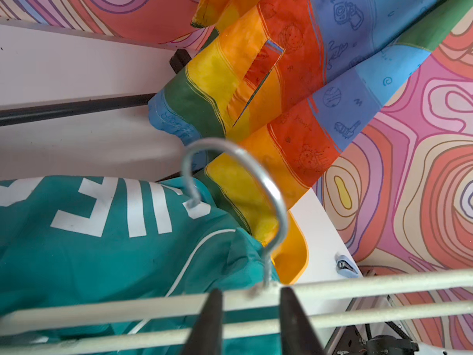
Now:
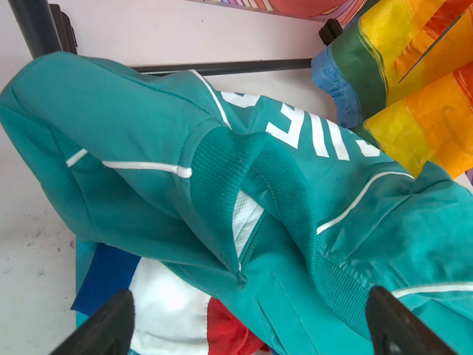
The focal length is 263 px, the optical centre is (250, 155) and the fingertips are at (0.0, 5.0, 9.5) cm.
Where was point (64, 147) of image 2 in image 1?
out of view
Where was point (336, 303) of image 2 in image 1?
out of view
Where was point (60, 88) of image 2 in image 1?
out of view
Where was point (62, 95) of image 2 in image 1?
out of view
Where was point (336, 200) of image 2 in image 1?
[155, 285]
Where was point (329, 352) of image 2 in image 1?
out of view
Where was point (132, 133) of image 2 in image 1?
out of view
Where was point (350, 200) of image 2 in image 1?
[171, 281]
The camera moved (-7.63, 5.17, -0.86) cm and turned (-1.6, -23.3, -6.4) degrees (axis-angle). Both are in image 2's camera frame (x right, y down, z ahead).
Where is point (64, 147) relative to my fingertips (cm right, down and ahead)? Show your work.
Same point in image 1: out of view, so can't triangulate
Depth ≈ 15.7 cm
Right of the camera = (x − centre x) × depth ÷ focal length = (64 − 250) × 15.7 ÷ 263 = -11.1 cm
Down from the camera = (y − centre y) × depth ÷ focal length = (147 − 155) × 15.7 ÷ 263 = -0.5 cm
From the fingertips = (right, down, depth) − fingertips = (-11.1, -0.5, 15.7) − (0.0, 5.0, 9.5) = (-11.1, -5.5, 6.2) cm
Between the fingers? no
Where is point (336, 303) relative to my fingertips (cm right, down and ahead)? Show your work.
Same point in image 1: out of view, so can't triangulate
Depth ≈ 18.5 cm
Right of the camera ≈ 6.1 cm
Down from the camera ≈ 9.7 cm
From the fingertips = (right, down, depth) − fingertips = (6.1, 9.7, 18.5) − (0.0, 5.0, 9.5) = (6.1, 4.7, 9.0) cm
Between the fingers? no
